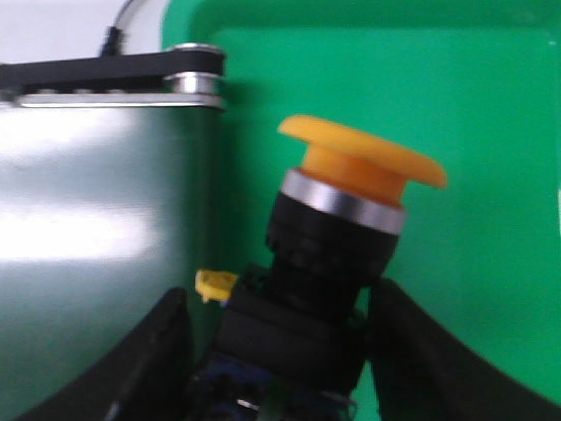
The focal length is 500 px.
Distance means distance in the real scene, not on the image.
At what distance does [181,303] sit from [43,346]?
0.395 feet

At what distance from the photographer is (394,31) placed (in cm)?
29.6

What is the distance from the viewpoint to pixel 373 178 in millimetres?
105

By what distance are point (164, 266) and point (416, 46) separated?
0.200m

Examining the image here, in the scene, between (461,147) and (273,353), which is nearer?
(273,353)

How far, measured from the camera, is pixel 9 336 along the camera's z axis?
0.198m

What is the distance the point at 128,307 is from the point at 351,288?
0.419 feet

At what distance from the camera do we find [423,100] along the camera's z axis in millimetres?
298

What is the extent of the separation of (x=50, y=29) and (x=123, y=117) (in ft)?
0.355

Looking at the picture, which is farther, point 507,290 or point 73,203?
point 507,290

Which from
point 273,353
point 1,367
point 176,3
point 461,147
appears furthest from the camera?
point 461,147

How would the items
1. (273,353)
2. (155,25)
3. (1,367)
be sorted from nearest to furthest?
1. (273,353)
2. (1,367)
3. (155,25)

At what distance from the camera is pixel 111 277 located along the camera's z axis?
0.205m

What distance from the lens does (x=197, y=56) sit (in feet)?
0.702

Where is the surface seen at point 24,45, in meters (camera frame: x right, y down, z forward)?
(-0.139, -0.090, 0.268)

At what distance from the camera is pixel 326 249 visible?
101 millimetres

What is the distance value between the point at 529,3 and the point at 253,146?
0.594 feet

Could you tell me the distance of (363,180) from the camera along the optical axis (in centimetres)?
10.4

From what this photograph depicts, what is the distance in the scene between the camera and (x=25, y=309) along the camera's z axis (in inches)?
7.84

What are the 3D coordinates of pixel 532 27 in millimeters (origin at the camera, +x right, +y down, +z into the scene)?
(155, -113, 307)

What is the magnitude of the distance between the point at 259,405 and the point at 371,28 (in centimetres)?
25.1

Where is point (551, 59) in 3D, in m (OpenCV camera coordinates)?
(0.168, -0.094, 0.310)

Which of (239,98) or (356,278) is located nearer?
(356,278)
